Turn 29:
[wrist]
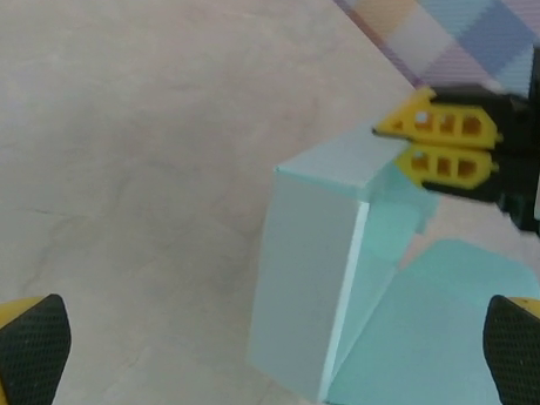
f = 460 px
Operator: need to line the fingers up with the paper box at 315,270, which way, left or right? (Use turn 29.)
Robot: Right
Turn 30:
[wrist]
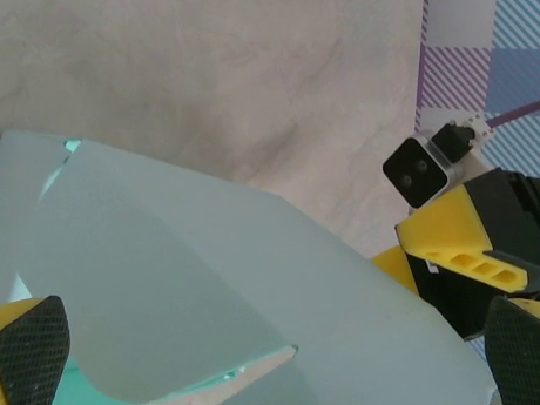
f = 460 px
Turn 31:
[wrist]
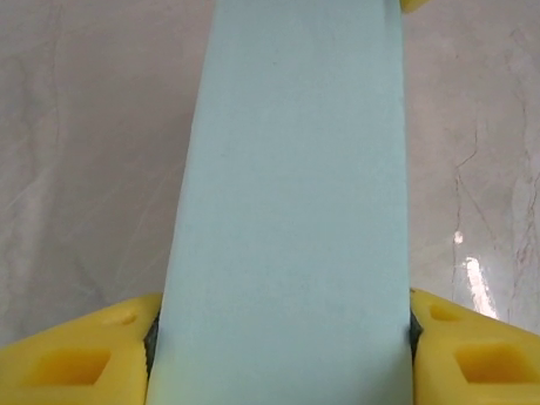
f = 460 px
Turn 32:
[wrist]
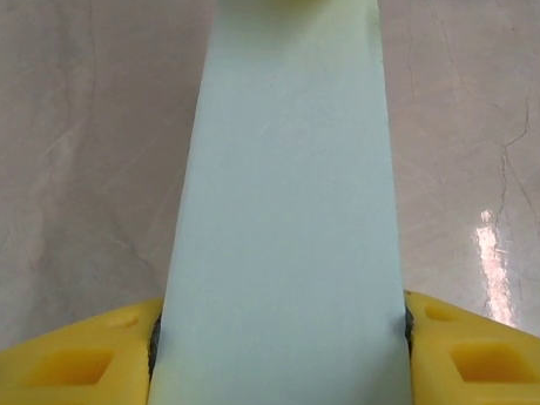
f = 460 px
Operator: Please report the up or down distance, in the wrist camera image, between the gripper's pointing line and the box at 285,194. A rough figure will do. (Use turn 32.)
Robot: Up: 1 inch
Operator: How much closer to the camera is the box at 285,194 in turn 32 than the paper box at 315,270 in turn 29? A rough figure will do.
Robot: 4 inches
